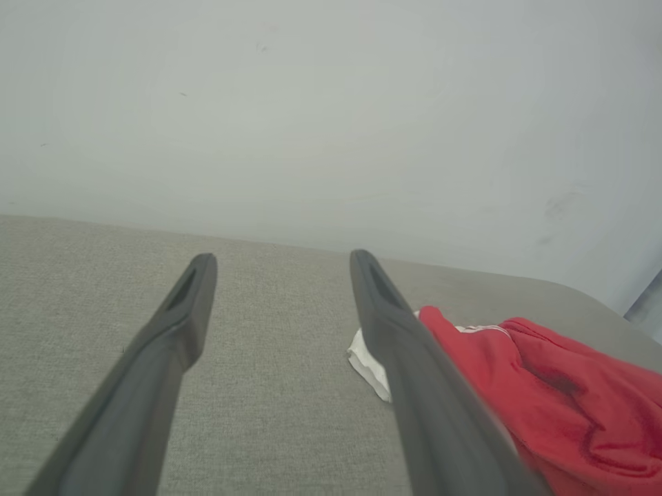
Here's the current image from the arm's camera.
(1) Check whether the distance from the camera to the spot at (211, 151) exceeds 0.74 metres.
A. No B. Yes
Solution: A
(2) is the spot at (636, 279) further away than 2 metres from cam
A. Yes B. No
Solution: B
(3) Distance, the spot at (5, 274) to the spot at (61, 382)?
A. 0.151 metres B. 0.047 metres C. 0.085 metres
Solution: A
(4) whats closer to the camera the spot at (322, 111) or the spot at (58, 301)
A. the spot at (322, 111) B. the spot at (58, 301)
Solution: B
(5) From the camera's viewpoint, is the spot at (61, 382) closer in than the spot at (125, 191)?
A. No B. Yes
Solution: B
